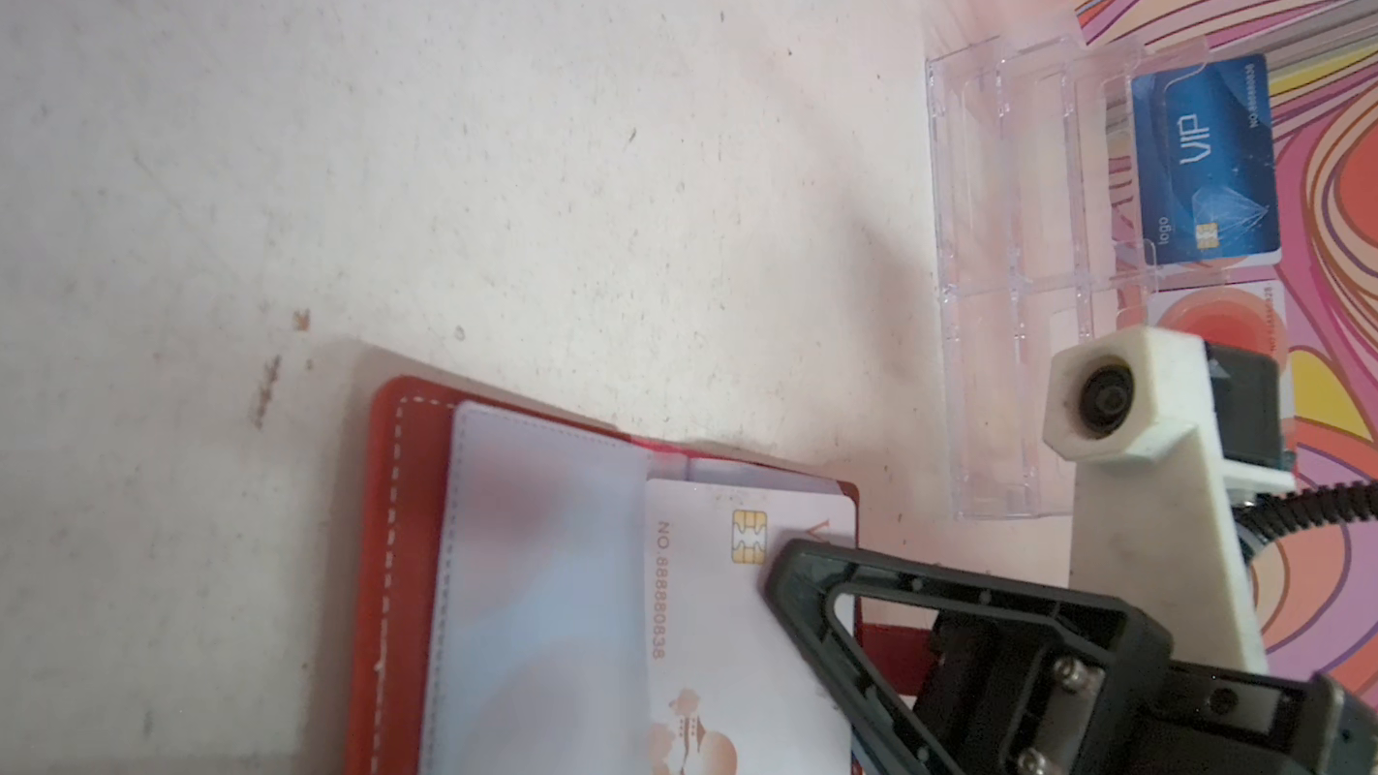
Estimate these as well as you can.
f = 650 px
Should someone behind the camera, looking the same way, grab the blue credit card at (1199, 111) with their right or left hand to avoid reaching across their body? -> right
When a scanner sweeps this picture from top to bottom, does it reach the pale credit card at (747, 736) earlier than the blue credit card at (1199, 111)? -> no
Measured horizontally, which is nearer the right border of the photo: the blue credit card at (1199, 111) or the pale credit card at (747, 736)? -> the blue credit card
In a re-render with exponential distance fog, which would show stronger contrast, the blue credit card at (1199, 111) or the pale credit card at (747, 736)? -> the pale credit card
